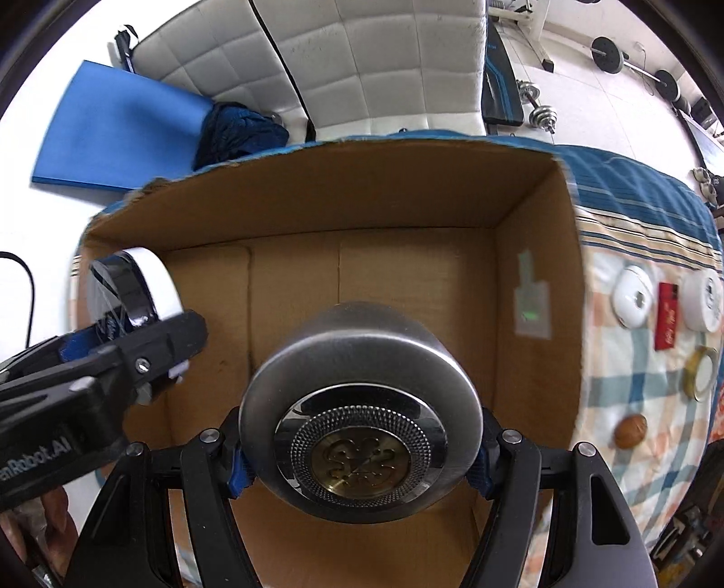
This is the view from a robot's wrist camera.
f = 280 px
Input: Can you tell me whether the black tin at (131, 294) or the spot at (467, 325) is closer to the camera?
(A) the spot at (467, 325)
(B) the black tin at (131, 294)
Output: (B)
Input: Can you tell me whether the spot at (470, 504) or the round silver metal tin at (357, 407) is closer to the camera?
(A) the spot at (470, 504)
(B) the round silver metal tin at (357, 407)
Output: (B)
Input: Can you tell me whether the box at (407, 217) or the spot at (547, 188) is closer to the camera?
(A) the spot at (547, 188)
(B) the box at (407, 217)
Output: (A)
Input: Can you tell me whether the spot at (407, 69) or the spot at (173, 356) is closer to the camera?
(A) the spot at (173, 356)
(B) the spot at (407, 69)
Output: (A)
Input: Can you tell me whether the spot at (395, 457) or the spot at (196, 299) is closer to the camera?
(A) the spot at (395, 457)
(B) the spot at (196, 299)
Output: (A)
